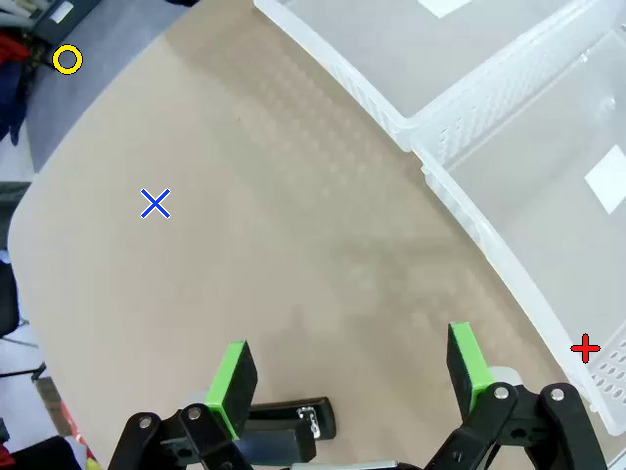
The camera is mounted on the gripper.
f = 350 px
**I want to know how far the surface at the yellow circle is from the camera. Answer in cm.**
Roughly 170.8cm

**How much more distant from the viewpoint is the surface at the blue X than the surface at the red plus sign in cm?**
Roughly 9.5cm

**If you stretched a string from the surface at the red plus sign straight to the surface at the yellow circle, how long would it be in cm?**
Roughly 267.1cm

